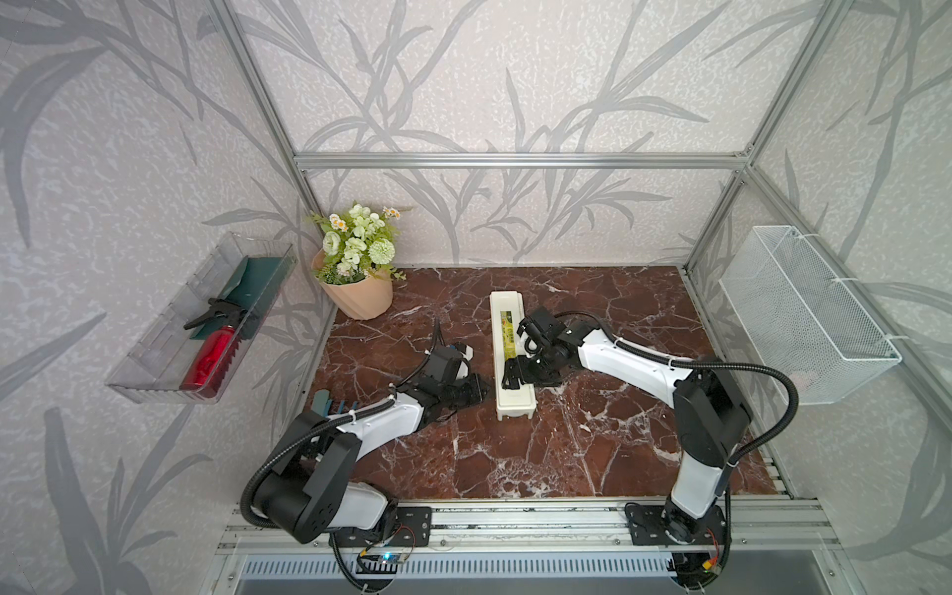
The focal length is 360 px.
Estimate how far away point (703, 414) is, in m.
0.47
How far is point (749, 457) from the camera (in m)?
0.84
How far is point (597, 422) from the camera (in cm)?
89.3
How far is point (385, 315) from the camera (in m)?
1.11
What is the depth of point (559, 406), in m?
0.92
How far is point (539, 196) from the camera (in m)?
1.07
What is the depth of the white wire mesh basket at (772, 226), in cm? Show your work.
Real size ~ 9.3 cm
Opposite edges: (751, 227), (792, 225)
Apparent size = sqrt((792 - 751)**2 + (227 - 225)**2) = 41 px
Depth = focal length * real size / apparent size = 360 * 9.3 / 41 = 81.7 cm
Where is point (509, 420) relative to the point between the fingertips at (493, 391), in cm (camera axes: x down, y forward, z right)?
7.4, 1.6, 4.1
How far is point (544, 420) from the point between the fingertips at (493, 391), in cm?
14.7
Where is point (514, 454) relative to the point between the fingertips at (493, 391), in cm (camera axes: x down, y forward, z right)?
13.6, -4.0, 5.2
